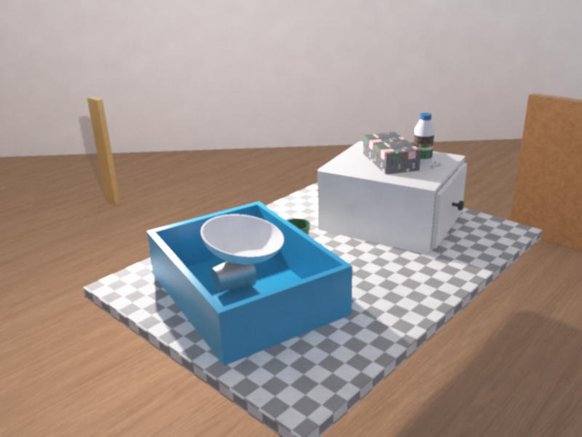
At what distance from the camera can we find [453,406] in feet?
6.243

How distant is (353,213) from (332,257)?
0.330 meters

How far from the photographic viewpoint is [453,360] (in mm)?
2112

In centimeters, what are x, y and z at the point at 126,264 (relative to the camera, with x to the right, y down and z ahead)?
(-81.8, 22.7, 283.9)

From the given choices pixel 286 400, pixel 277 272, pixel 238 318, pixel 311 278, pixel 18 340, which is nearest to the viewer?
pixel 286 400

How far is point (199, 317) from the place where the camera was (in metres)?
1.136

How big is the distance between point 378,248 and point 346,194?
16.3cm

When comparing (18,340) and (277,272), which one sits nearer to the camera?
(277,272)

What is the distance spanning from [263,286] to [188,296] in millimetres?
210

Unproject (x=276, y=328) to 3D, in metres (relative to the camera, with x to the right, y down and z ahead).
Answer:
(-0.029, 0.215, 1.113)

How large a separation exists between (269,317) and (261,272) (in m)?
0.295

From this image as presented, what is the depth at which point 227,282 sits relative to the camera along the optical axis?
1261 mm

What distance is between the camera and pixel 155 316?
1.230 meters

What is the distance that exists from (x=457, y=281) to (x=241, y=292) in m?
0.501

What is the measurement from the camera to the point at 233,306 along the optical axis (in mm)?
1043

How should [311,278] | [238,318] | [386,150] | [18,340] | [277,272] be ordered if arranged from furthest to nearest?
1. [18,340]
2. [386,150]
3. [277,272]
4. [311,278]
5. [238,318]

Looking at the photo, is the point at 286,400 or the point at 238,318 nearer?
the point at 286,400

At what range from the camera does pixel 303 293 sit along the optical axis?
111.8 cm

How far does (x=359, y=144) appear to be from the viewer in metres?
1.697

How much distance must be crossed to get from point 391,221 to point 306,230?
226mm

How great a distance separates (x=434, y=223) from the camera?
55.66 inches

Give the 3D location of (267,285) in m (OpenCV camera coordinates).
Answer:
(-0.055, 0.156, 1.322)

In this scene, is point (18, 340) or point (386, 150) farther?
point (18, 340)
